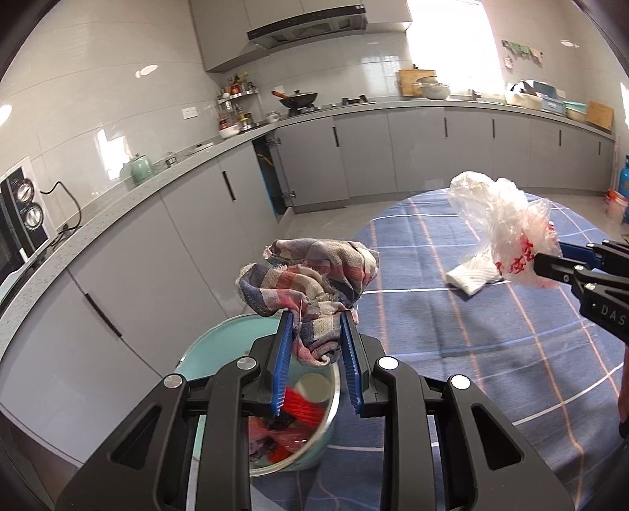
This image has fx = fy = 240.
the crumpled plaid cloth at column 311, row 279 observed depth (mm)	122
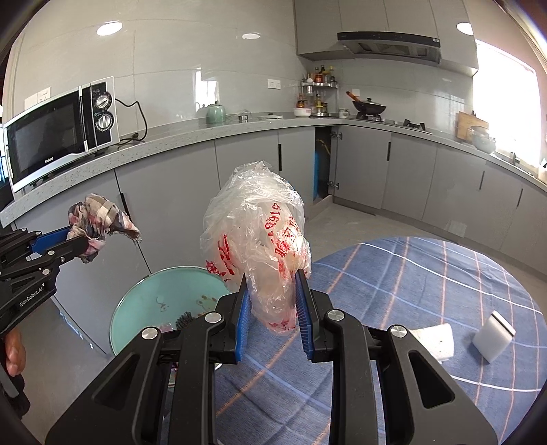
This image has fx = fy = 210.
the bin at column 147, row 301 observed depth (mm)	324
